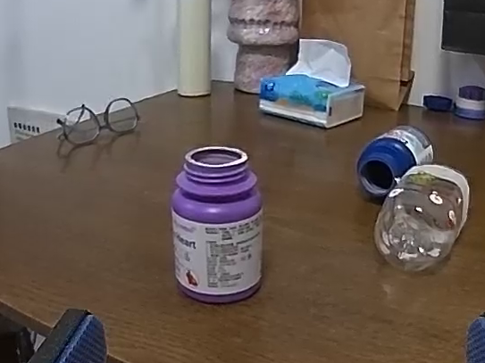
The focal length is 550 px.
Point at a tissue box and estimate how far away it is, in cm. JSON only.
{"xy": [321, 104], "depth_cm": 79.4}
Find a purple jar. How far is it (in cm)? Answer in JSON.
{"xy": [217, 221], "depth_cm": 35.2}
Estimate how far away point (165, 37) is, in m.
1.199
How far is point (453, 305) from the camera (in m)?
0.377
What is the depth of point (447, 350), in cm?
32.7
